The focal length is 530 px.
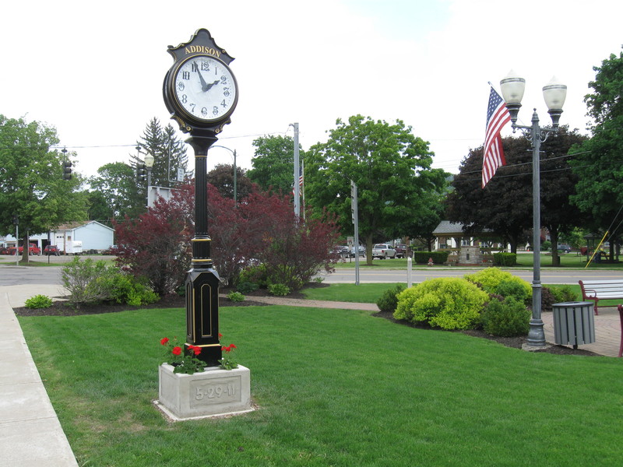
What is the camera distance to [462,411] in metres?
5.30

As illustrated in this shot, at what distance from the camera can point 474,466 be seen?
3.95m

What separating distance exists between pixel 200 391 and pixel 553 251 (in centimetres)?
4081

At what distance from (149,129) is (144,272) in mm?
67828

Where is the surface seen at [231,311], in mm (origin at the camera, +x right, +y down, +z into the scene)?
(-1984, 1945, 13117)

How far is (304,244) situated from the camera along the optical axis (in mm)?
18125

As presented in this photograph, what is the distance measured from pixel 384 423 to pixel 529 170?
131 ft

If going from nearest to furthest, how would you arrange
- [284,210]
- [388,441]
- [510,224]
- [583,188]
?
[388,441] < [284,210] < [583,188] < [510,224]

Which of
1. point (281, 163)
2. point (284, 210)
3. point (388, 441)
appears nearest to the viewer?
point (388, 441)

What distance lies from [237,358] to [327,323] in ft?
12.7

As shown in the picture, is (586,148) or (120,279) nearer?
(120,279)

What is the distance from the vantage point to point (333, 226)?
20203mm

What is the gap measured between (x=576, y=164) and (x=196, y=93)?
3629 cm

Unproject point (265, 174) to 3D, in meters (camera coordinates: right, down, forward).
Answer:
(-6.02, -7.77, 69.75)

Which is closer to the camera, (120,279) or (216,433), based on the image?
(216,433)

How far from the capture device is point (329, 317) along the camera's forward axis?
12.4m

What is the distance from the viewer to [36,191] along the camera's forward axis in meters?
46.1

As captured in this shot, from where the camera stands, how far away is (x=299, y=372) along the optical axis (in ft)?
22.8

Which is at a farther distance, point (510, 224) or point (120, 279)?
point (510, 224)

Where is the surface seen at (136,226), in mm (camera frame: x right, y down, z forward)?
(-4791, -203, 14461)

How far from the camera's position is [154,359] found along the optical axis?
7668 millimetres

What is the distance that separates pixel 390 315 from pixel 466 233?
36.3m

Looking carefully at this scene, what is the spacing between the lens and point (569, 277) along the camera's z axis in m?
25.8
